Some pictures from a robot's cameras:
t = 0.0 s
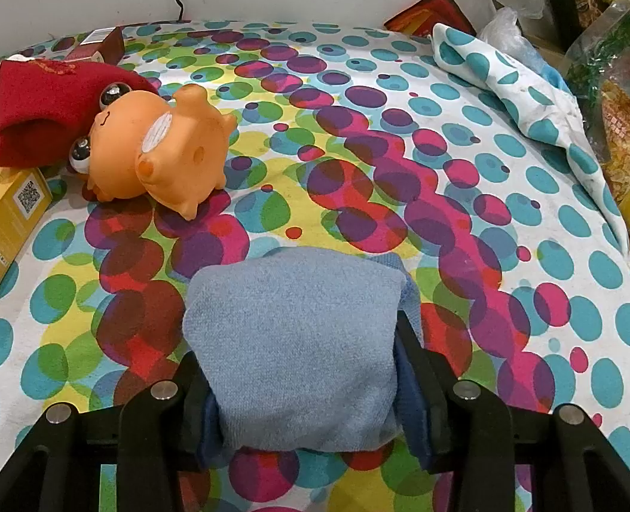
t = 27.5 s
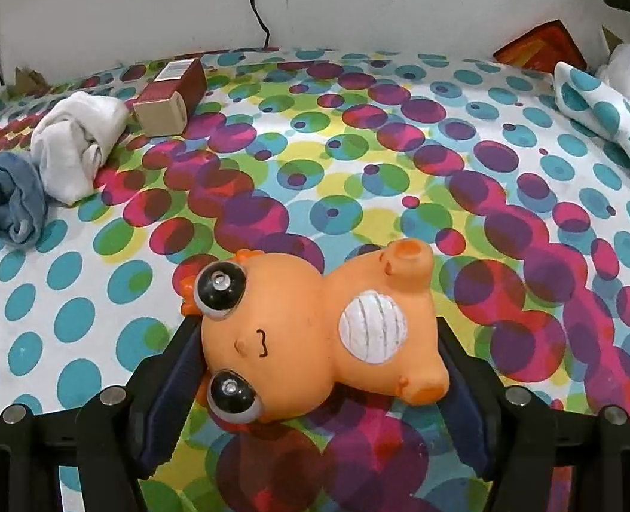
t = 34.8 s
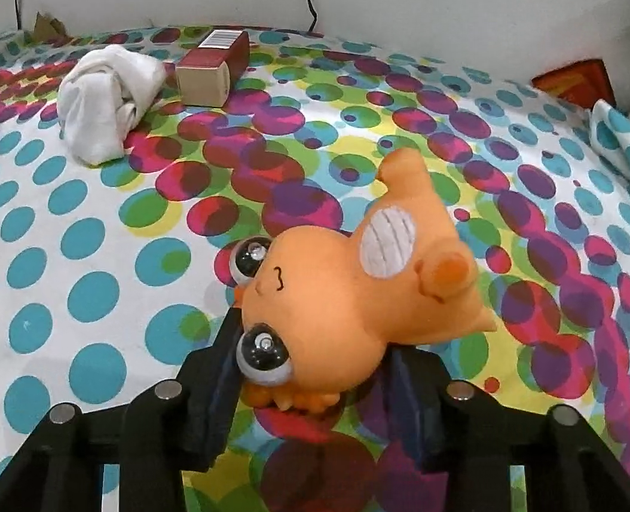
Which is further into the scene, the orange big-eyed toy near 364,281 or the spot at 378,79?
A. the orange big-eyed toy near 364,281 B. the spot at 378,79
B
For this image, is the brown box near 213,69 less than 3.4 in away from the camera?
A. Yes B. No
B
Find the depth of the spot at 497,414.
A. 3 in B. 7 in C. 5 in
A
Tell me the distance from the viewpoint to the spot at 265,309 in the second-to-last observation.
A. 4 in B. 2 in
A
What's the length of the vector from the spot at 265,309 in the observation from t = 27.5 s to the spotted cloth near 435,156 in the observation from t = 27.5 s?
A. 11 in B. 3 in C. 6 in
C
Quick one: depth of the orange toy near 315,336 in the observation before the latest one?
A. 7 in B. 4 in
B
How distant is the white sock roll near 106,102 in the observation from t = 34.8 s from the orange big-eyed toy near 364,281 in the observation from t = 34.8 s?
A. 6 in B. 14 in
A
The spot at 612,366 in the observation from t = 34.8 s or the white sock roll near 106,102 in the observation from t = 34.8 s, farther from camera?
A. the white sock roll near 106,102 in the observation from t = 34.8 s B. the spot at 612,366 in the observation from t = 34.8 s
A
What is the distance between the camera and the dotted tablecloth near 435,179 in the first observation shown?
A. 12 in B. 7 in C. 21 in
B
